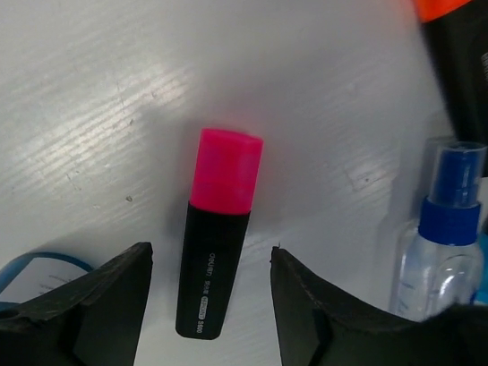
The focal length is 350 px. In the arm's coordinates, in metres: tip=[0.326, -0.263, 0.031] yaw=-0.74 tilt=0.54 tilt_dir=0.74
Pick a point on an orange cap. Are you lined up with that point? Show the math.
Orange cap: at (429, 10)
Spot straight below the gripper: (208, 248)
Offset right in the picture ≈ 0.081 m
Offset up in the picture ≈ 0.095 m
Picture right, in the arm's axes = (cos(yaw), sin(yaw)) = (cos(-0.74), sin(-0.74)) = (0.738, -0.674)
Picture up, in the arm's axes = (-sin(yaw), cos(yaw)) = (0.674, 0.738)
Move = offset right · picture right + offset up · picture up = 0.081 · (0.738, -0.674) + 0.095 · (0.674, 0.738) = (0.124, 0.016) m
New position = tip + move = (0.326, -0.263) + (0.124, 0.016) = (0.450, -0.247) m
Distance to move = √(0.124² + 0.016²) = 0.125 m
Lined up (within 0.02 m)? 0.125 ≥ 0.02, so no
